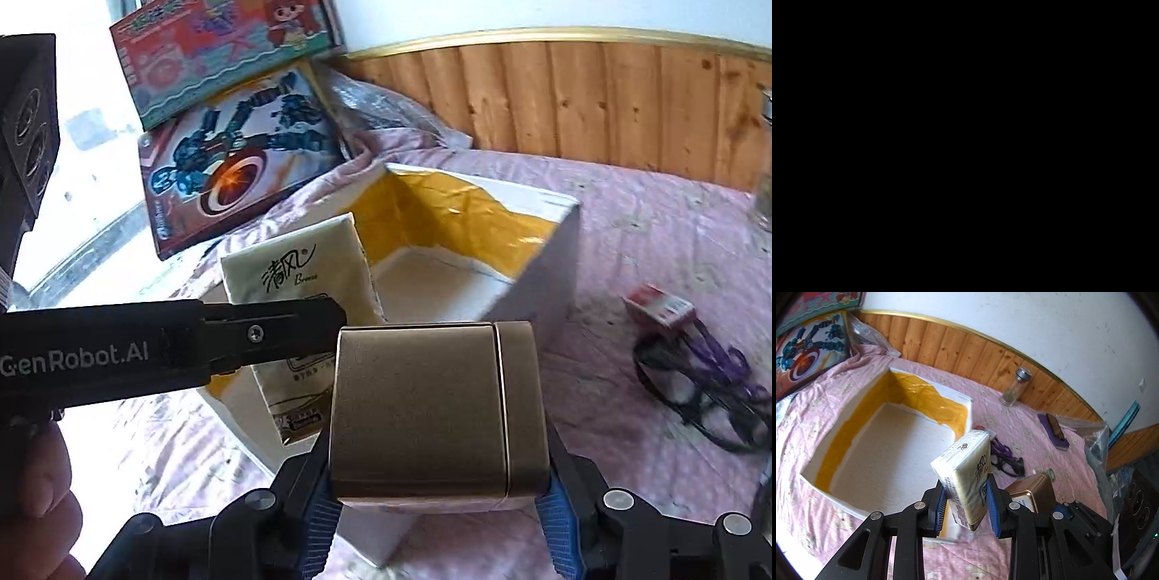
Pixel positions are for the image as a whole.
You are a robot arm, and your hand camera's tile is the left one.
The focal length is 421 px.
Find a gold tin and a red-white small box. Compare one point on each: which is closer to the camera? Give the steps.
Gold tin: at (439, 407), depth ≈ 9.7 cm
Red-white small box: at (659, 308), depth ≈ 34.0 cm
Comparison: 9.7 < 34.0
Closer to the camera: gold tin
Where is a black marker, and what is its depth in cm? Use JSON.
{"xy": [771, 466], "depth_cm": 21.6}
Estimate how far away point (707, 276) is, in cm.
39.0
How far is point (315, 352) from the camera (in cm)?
13.8
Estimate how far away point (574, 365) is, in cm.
34.9
